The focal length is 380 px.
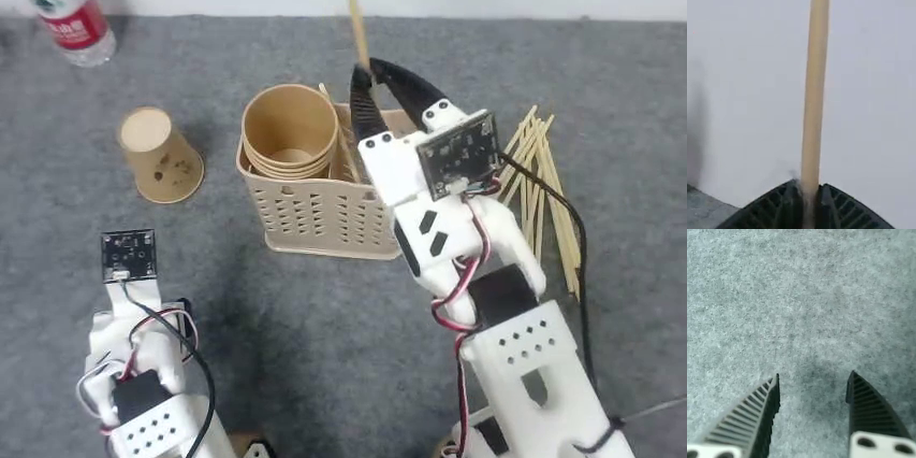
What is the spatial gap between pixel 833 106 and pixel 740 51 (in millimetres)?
143

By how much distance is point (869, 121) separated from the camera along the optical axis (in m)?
0.445

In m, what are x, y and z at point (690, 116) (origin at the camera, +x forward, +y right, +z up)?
(0.563, -0.160, -0.003)

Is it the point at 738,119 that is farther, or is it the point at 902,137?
the point at 738,119

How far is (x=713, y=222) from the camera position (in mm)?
514

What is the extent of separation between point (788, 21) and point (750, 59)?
74 mm

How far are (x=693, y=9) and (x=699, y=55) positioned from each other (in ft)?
0.197

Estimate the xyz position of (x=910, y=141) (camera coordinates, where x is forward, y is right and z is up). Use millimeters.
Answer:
(428, 124, -30)

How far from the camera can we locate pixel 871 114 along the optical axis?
0.442 metres

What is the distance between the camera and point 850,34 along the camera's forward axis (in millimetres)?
433

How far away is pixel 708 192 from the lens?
575 mm

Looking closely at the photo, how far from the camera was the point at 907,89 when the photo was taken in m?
0.417

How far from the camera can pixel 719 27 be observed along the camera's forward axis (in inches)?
19.92

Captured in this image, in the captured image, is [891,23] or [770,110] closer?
[891,23]

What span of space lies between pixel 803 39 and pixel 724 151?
0.204 m

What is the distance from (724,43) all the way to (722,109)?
92 mm

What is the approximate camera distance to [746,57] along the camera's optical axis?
499 mm

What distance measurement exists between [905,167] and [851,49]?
5.96 inches

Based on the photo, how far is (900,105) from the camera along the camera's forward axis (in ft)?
1.392

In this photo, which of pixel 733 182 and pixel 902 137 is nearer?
pixel 902 137

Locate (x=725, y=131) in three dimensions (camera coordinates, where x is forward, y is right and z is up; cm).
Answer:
(54.3, -10.7, -2.4)
